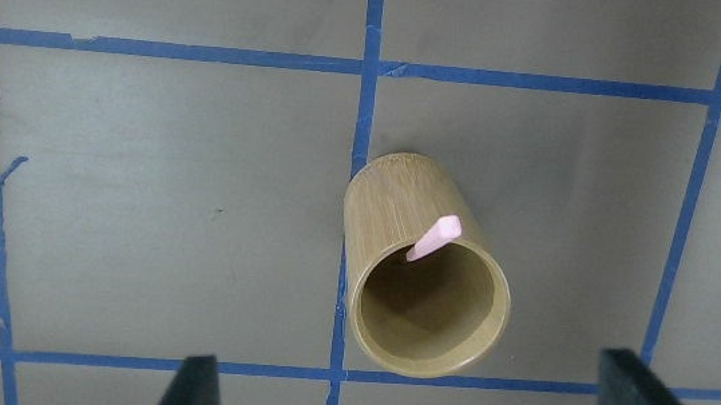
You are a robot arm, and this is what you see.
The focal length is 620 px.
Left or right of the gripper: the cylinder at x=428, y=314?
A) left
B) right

B

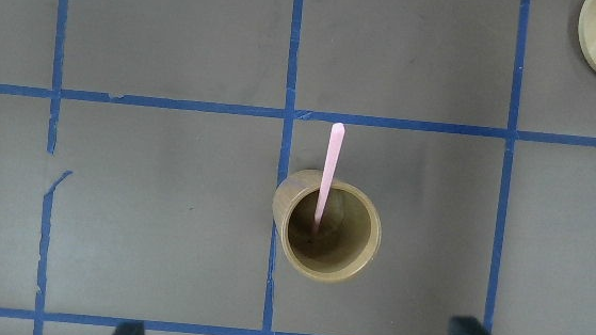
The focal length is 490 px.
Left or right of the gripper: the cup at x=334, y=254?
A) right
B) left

A

